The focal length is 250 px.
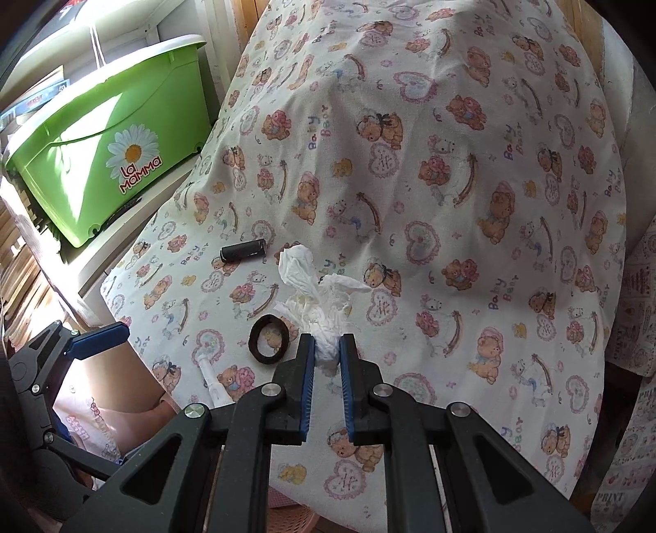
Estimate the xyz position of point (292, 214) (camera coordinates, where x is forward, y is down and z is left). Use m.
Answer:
(0.237, -0.060, 0.034)

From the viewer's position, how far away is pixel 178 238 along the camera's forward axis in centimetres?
29.6

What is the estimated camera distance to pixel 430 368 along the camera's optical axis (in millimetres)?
162

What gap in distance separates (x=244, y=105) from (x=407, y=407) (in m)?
0.347

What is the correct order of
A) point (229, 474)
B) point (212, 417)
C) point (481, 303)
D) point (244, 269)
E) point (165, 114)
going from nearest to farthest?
1. point (229, 474)
2. point (212, 417)
3. point (481, 303)
4. point (244, 269)
5. point (165, 114)

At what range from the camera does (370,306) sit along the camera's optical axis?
0.199 m

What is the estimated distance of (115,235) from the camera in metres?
0.314

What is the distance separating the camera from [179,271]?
0.841 ft

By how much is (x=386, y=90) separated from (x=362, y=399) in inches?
7.63

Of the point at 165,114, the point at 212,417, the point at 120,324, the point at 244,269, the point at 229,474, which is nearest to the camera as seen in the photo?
the point at 229,474

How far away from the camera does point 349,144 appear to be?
0.181 metres

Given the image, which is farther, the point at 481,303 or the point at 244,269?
the point at 244,269

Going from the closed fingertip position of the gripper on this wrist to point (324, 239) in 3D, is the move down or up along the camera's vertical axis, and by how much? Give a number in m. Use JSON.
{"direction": "up", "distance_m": 0.070}

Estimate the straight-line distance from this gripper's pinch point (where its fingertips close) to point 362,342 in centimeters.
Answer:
6.3

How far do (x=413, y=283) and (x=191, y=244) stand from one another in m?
0.261

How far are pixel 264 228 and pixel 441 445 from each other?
0.822 ft

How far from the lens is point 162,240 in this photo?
0.296m

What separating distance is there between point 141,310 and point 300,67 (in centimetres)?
31.1

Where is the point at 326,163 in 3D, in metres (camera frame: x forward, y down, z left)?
(0.195, -0.094, 0.001)

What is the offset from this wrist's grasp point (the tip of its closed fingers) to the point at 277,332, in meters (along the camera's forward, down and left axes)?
(0.069, 0.009, 0.042)

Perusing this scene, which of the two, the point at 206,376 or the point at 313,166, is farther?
the point at 313,166

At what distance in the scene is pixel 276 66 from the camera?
22.8 cm

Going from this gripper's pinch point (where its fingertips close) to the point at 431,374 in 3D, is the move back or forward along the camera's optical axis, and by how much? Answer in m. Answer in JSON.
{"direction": "forward", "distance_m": 0.030}

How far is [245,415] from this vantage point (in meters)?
0.064

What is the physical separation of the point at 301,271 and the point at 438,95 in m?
0.162

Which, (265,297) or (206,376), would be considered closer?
(206,376)

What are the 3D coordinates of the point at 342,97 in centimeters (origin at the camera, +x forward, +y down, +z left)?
(16.1, -14.0, -1.2)
